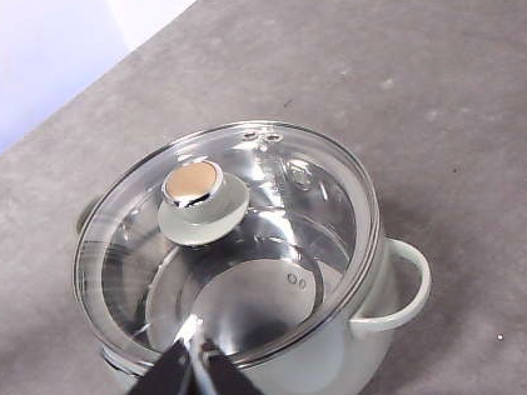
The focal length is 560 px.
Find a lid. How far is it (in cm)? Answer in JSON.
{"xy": [252, 249], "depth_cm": 54.3}
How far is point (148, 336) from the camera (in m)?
0.48
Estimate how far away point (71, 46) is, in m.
1.48
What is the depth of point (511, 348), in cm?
43.7
